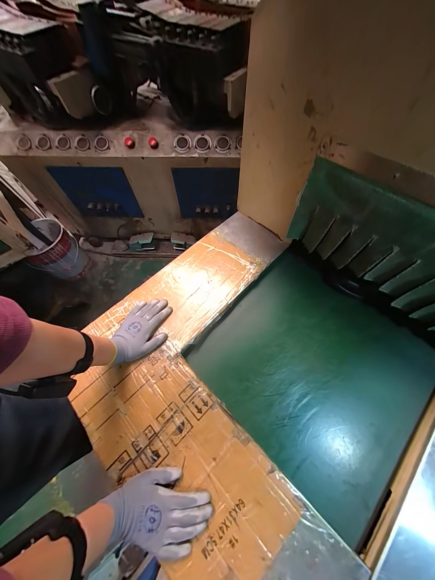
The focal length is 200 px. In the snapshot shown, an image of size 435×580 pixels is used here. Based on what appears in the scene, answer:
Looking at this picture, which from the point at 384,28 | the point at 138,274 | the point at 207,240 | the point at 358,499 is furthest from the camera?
the point at 138,274

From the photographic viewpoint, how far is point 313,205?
0.486 meters

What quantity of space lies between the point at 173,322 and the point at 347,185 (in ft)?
1.677

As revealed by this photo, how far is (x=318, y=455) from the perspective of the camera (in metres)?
0.427

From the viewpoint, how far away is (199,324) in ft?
1.720

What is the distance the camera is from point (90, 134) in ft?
3.438

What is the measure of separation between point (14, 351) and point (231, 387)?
42.2 centimetres

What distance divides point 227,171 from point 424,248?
901 mm

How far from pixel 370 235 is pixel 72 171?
1.456 meters

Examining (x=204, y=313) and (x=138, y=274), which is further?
(x=138, y=274)

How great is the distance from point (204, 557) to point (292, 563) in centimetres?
14.8

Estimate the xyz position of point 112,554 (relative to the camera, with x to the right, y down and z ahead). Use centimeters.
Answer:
(-40.6, 102.6, 76.2)

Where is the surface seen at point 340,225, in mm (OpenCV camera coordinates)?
(296, -154, 473)

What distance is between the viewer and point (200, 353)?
0.527 m

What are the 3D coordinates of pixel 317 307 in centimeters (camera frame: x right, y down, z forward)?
(28.7, 5.0, 56.4)

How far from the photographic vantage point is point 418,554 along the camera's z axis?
0.342 meters

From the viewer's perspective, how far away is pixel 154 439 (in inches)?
16.24

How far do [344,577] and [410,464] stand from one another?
0.787ft

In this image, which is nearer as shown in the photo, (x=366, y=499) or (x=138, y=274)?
(x=366, y=499)

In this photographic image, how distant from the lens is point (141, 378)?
0.466 m

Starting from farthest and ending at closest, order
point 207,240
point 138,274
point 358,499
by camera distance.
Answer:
point 138,274 > point 207,240 > point 358,499

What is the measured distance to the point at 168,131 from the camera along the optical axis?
39.80 inches

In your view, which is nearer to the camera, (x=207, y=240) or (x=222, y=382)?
(x=222, y=382)
